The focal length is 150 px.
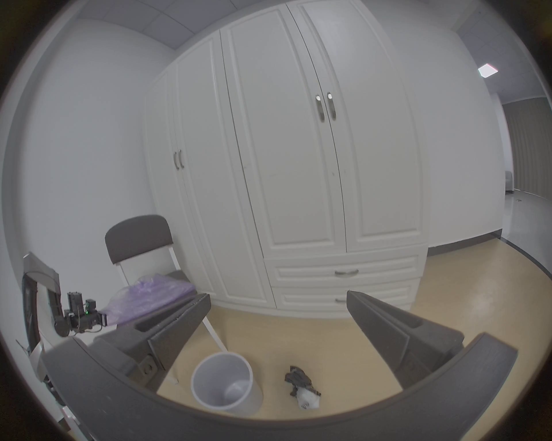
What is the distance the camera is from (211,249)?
0.84 meters

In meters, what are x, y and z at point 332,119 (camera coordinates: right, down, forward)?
(0.215, -0.385, 0.479)

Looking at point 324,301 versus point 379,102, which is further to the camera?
point 324,301

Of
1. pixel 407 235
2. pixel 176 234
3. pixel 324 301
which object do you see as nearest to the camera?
pixel 407 235

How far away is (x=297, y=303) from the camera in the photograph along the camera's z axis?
77.1 cm

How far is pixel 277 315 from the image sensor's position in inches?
33.70

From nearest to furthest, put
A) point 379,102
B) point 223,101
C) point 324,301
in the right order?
point 379,102
point 223,101
point 324,301

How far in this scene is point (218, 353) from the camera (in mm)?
430

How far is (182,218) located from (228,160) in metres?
0.49

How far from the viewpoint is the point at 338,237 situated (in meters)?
0.60

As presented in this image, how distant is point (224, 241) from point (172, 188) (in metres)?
0.47

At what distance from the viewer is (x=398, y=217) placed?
506 mm

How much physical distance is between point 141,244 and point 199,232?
352 mm

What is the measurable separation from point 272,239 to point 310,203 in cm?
24.3

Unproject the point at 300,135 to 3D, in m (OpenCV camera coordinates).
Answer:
(0.095, -0.333, 0.532)

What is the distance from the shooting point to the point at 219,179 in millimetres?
686

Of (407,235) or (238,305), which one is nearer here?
(407,235)

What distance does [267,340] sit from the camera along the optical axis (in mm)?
692

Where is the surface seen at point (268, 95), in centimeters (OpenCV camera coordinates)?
(-3.2, -52.5, 51.1)

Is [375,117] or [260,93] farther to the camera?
[260,93]

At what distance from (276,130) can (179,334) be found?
2.147ft

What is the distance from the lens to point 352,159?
0.50m

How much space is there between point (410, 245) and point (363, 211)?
28.1 cm
